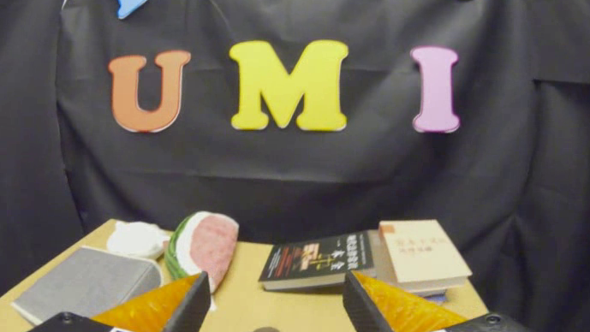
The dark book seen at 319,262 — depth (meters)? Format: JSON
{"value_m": 0.599}
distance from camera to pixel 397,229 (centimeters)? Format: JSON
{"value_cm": 65.9}
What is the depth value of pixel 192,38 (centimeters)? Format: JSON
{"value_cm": 78.4}
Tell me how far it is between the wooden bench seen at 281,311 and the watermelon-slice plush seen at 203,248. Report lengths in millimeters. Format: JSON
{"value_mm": 240}
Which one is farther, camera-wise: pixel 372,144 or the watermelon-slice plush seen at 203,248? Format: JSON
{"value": "pixel 372,144"}
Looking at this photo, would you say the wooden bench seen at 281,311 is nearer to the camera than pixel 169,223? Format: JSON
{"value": true}
